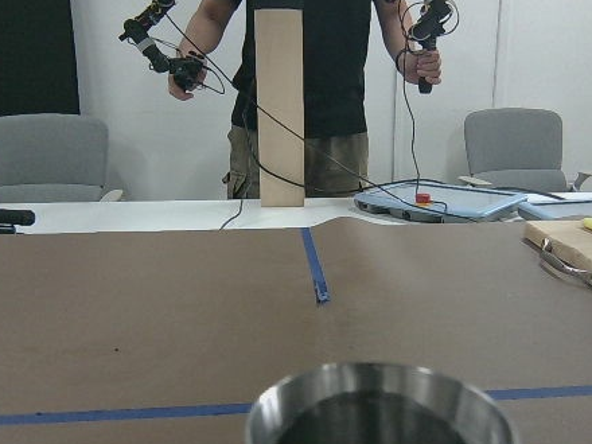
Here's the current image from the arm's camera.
Give the pixel coordinates of the person.
Answer: column 339, row 73
